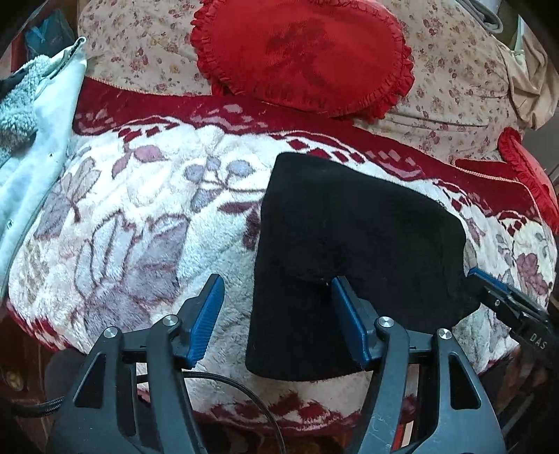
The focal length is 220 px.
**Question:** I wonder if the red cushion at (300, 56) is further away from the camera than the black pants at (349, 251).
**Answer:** Yes.

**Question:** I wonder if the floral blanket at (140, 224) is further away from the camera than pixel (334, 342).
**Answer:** Yes.

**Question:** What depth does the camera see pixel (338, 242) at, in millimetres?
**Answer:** Approx. 129 mm.

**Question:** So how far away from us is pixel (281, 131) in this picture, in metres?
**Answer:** Approx. 0.269 m.

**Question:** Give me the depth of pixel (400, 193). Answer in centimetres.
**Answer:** Approx. 15.5 cm.

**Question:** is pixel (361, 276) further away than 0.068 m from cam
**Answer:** Yes.

